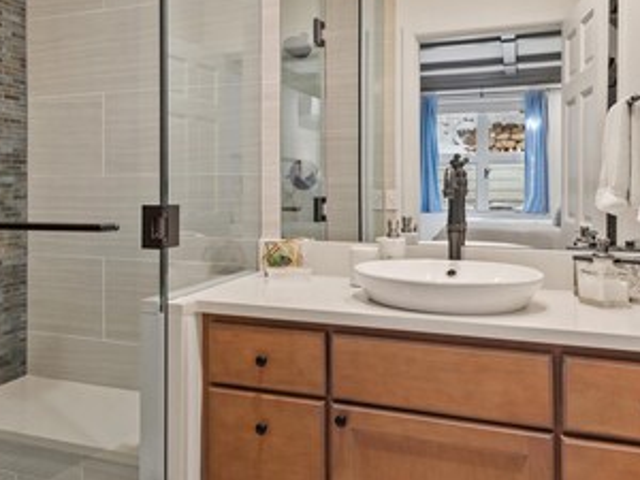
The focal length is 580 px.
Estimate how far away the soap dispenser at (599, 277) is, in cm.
139.5
